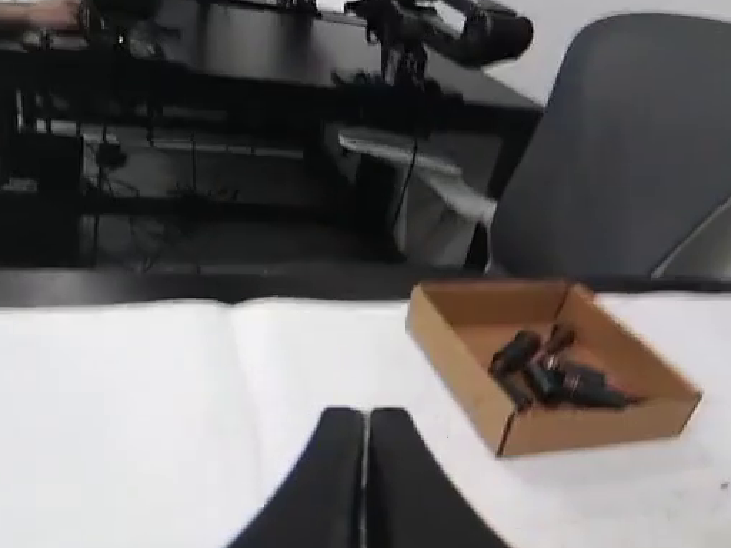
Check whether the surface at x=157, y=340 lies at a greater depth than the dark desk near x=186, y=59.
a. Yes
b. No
b. No
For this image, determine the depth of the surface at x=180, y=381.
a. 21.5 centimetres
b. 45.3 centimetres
b. 45.3 centimetres
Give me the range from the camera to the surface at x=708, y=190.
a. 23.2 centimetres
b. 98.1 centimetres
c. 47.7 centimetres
b. 98.1 centimetres
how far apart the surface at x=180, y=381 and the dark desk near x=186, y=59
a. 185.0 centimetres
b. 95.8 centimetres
b. 95.8 centimetres
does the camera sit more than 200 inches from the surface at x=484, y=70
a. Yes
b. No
b. No
